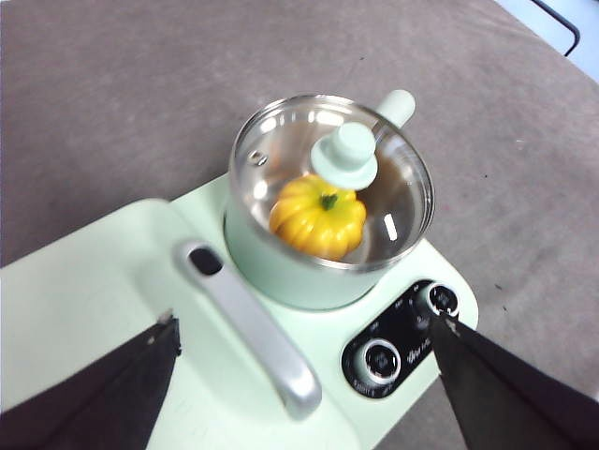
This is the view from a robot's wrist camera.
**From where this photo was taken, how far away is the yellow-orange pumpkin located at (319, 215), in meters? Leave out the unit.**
0.326

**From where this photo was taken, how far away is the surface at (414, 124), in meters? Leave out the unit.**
0.579

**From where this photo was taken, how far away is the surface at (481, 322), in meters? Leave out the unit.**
0.453

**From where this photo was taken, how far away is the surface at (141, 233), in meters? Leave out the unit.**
0.321

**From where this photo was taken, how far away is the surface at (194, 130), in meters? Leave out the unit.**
0.487

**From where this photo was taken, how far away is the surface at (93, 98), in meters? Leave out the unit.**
0.476

